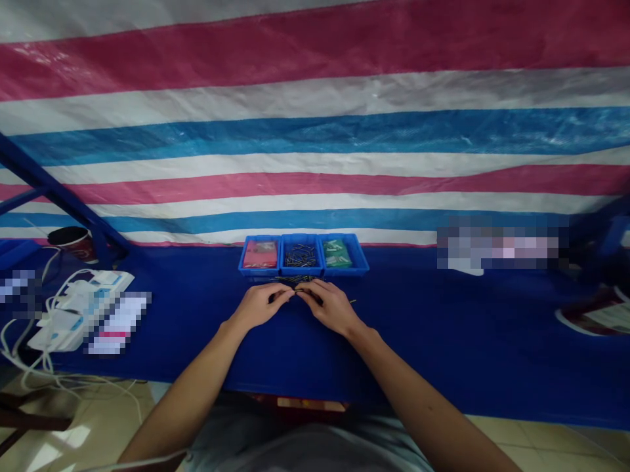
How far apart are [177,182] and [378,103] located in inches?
16.20

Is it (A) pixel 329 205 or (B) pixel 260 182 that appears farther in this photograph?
(A) pixel 329 205

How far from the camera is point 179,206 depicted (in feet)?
1.451

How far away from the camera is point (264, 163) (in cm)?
41.5

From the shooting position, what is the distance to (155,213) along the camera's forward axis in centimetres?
44.1

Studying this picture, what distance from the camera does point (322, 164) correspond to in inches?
16.70

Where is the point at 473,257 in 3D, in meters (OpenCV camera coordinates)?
(0.331, 0.061, 0.542)

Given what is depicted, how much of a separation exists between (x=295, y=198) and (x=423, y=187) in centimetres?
26.5

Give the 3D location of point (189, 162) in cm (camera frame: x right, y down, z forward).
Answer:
(-25.9, -20.5, 38.0)

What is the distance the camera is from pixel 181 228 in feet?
1.594

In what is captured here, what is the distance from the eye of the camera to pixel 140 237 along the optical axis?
0.518 metres

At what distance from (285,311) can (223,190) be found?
0.377 m

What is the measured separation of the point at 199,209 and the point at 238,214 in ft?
0.327

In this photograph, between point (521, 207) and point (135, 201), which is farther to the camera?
point (521, 207)

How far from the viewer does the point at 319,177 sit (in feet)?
1.490

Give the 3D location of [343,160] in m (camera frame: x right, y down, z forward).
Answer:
(0.050, -0.192, 0.416)

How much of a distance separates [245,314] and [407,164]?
1.540 feet

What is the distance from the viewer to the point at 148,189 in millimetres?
391

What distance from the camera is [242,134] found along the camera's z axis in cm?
35.7

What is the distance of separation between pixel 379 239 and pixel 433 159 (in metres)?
0.276

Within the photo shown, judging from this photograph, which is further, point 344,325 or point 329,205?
point 329,205
